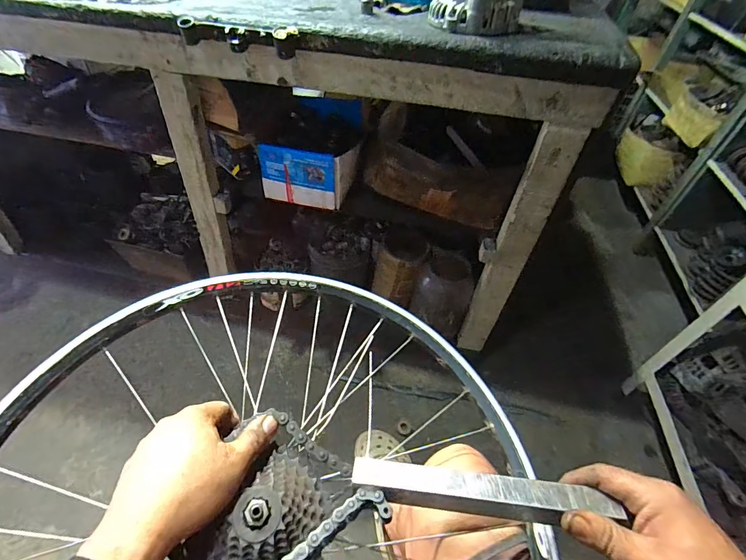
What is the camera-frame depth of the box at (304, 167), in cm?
97.1
